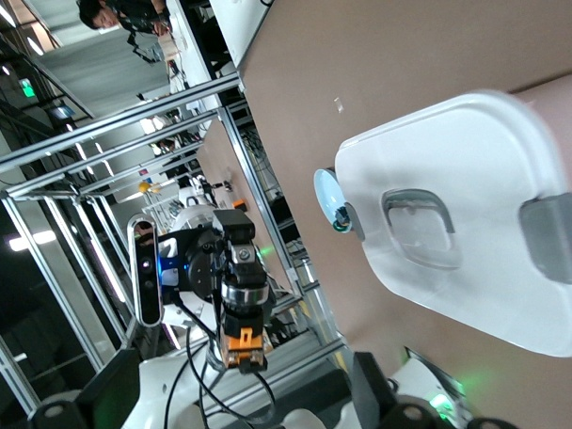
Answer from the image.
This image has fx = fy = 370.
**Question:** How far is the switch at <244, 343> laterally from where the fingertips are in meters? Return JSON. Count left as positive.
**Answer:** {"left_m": 0.012}

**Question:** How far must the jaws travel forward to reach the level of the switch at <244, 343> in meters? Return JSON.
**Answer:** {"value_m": 0.129}

